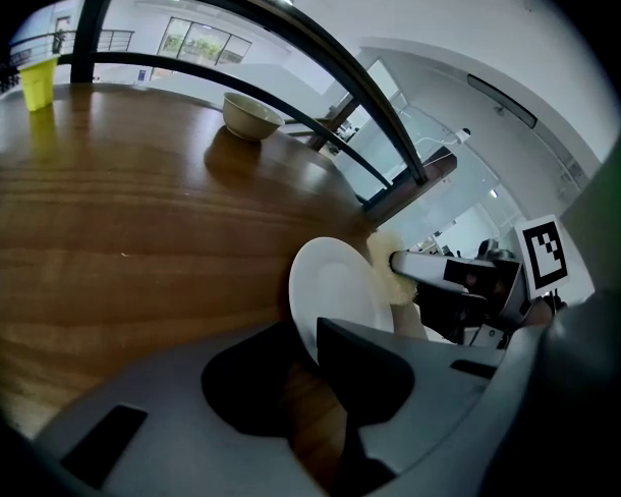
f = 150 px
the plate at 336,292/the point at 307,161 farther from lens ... the point at 307,161
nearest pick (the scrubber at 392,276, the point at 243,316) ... the point at 243,316
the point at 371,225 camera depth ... 14.1 inches
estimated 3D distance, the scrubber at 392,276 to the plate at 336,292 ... 2.6 inches
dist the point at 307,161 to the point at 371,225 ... 8.5 inches
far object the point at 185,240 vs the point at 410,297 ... the point at 410,297
